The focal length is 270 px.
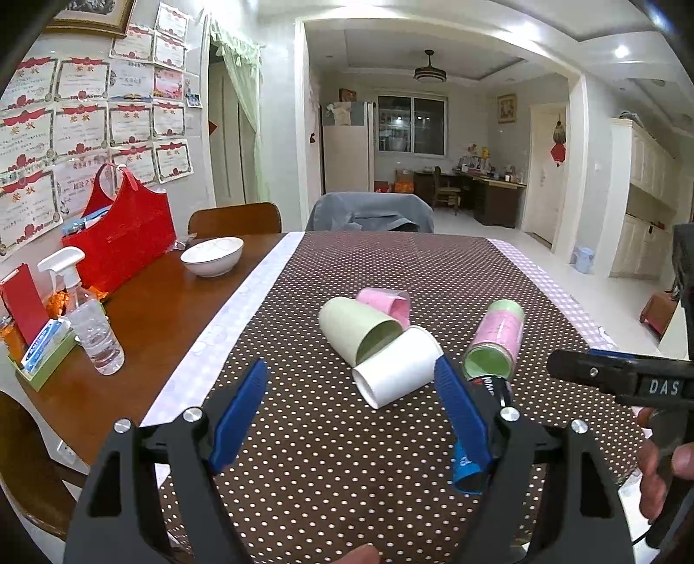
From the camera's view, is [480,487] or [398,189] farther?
[398,189]

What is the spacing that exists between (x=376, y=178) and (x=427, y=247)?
415.7 centimetres

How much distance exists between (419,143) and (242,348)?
186.39 inches

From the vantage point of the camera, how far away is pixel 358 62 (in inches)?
119.23

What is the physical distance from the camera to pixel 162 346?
357 mm

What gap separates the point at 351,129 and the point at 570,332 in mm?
3616

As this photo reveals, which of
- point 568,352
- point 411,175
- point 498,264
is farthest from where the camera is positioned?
point 411,175

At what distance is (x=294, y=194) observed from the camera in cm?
226.8

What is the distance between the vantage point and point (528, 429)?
0.060m

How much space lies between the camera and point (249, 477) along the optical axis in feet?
0.637

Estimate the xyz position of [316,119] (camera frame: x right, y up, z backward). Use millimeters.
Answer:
(-395, 2132, -2817)

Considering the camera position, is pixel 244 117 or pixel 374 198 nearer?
pixel 374 198

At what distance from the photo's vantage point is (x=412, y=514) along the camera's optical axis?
6.35 inches

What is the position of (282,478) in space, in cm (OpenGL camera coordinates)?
(-6.1, -17.4, -19.8)

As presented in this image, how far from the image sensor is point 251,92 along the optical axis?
1612 mm

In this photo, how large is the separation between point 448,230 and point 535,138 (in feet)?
6.335

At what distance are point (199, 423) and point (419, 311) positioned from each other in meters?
0.412

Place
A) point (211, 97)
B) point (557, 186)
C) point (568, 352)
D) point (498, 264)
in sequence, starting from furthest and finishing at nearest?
point (557, 186) > point (211, 97) > point (498, 264) > point (568, 352)

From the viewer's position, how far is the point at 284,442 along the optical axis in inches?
9.18

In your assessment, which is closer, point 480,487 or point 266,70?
point 480,487

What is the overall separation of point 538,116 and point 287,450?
163.66 inches

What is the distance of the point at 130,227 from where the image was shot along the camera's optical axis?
583mm

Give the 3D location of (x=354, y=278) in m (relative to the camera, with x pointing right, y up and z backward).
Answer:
(0.013, 0.024, -0.552)
